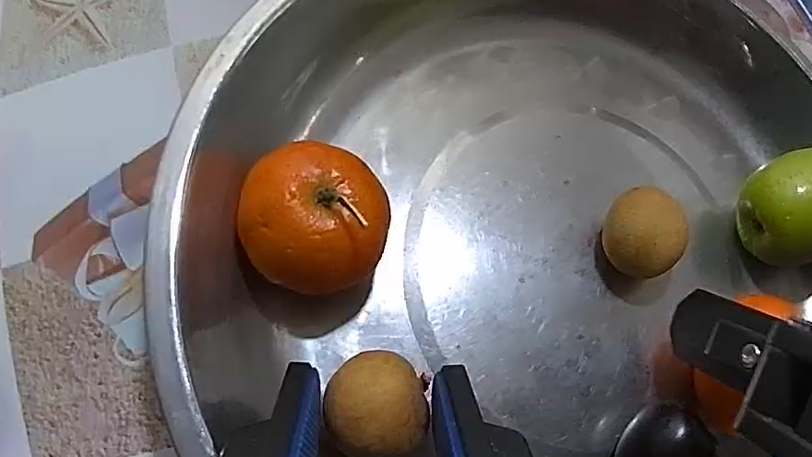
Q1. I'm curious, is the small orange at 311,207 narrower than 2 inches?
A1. yes

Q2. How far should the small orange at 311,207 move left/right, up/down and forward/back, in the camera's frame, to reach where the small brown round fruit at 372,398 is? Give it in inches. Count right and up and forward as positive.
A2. 0.5, -1.6, -0.4

